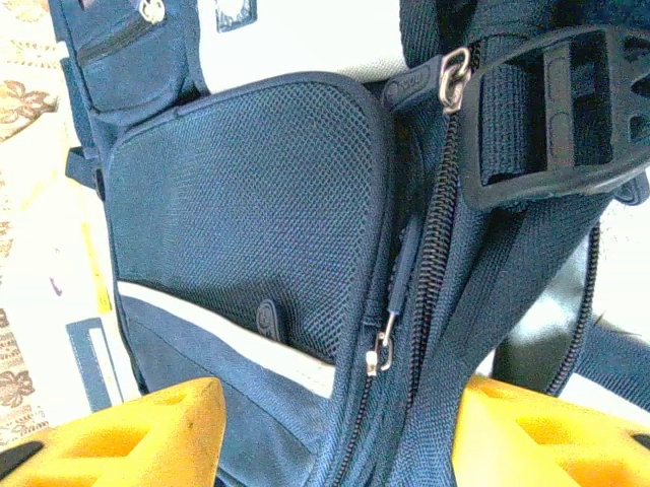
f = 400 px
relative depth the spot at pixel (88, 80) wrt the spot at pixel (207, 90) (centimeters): 7
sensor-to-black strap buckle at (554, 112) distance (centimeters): 7
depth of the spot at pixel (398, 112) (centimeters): 11
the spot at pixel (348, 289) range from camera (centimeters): 12
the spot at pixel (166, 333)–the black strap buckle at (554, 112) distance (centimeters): 20
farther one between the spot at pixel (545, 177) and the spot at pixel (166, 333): spot at pixel (166, 333)
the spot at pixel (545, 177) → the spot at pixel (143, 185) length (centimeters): 21
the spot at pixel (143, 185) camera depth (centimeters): 22
